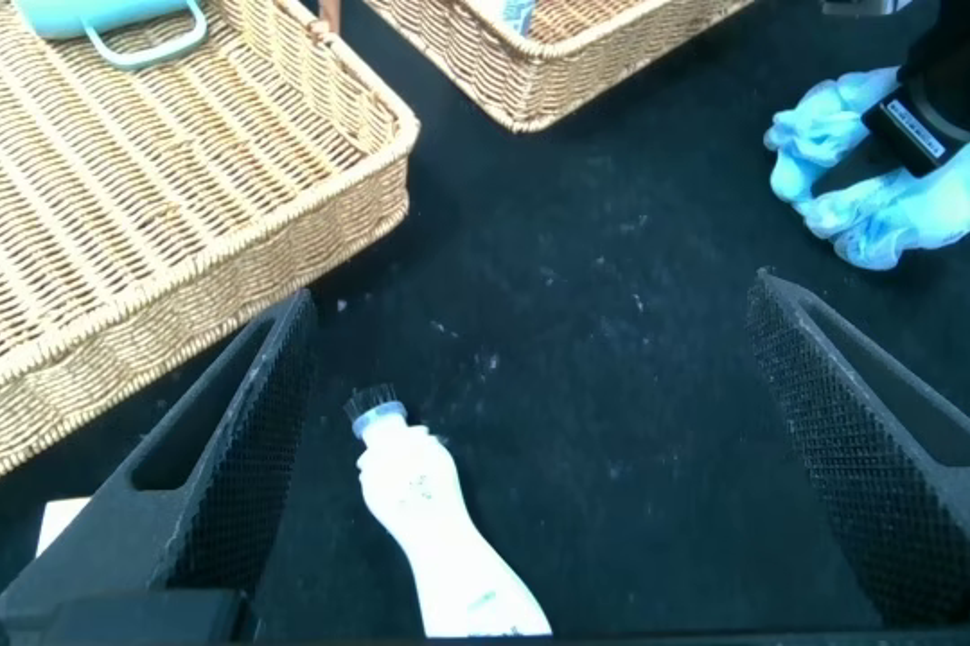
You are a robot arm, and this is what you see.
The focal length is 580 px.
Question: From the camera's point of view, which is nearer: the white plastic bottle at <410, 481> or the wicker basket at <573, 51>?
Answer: The white plastic bottle.

